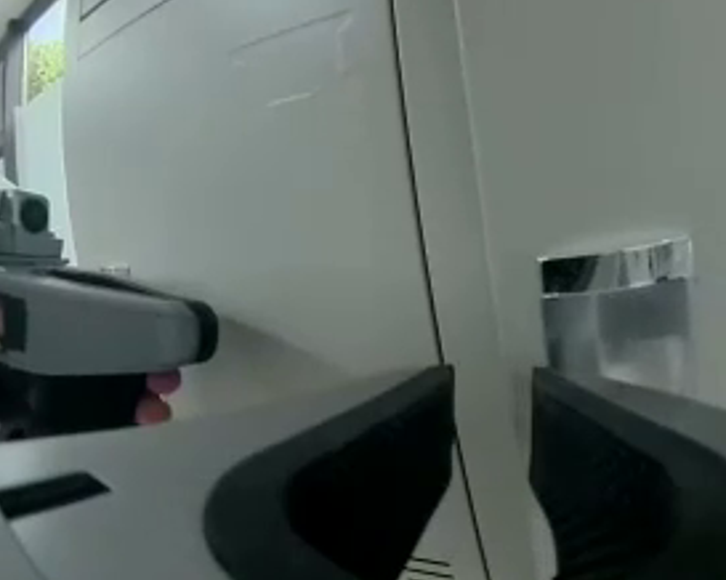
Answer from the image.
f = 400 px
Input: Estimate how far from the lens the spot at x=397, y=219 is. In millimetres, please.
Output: 157
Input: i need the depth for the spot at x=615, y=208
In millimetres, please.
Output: 113
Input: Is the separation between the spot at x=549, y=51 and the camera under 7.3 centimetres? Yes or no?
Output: no
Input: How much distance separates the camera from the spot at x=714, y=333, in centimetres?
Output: 10.8
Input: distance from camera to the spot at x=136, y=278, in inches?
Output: 10.4
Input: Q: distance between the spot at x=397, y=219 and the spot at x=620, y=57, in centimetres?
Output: 10.3
